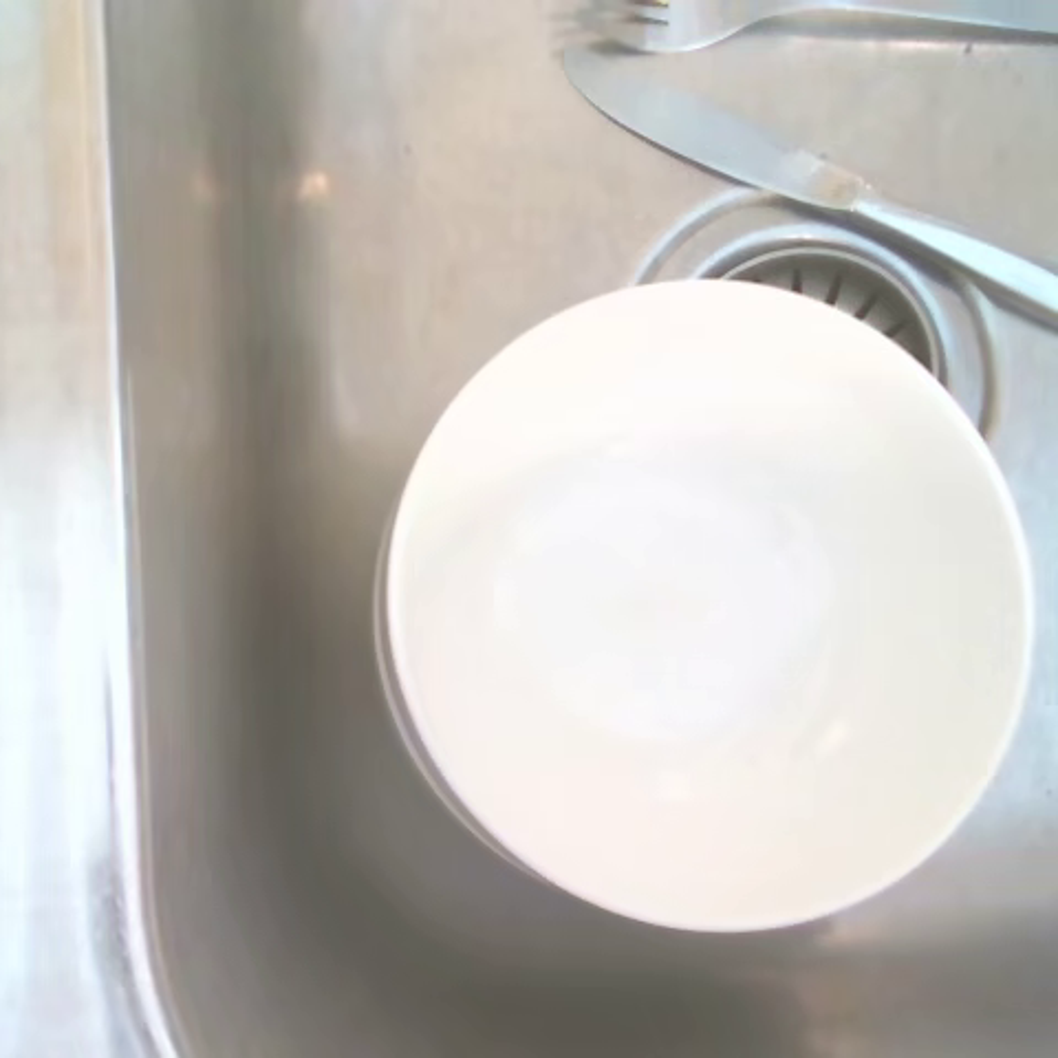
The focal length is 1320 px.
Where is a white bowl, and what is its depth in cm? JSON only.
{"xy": [704, 602], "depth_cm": 35.3}
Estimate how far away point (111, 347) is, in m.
0.238
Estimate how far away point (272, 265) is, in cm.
45.0
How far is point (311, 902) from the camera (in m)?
0.415
